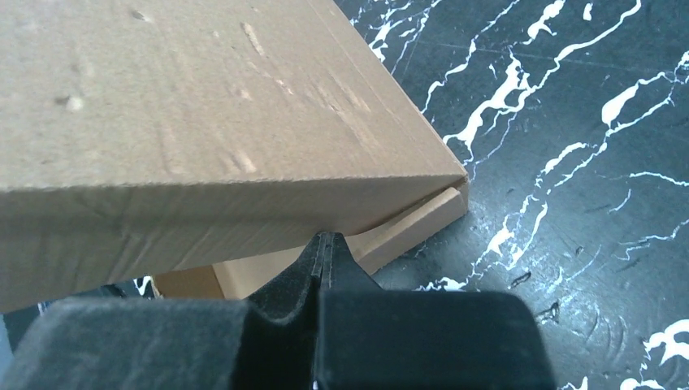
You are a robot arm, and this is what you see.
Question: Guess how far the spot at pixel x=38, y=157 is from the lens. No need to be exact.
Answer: Roughly 6 cm

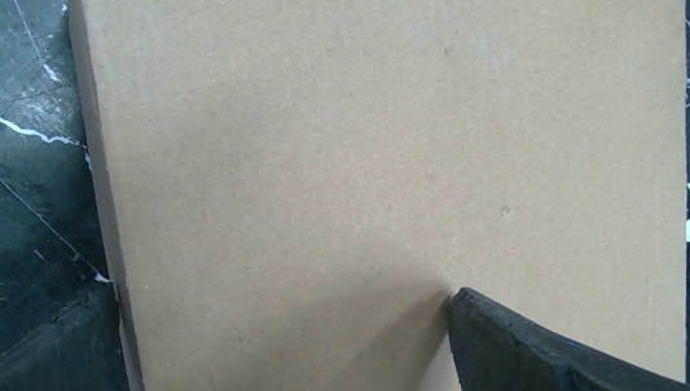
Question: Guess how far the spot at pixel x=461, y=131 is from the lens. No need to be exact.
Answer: Roughly 15 cm

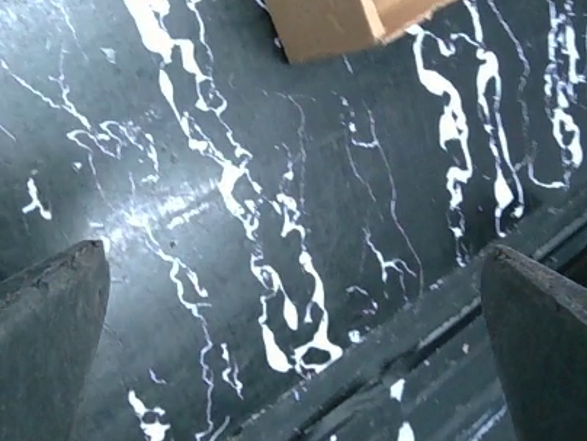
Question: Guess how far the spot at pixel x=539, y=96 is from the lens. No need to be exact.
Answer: Roughly 40 cm

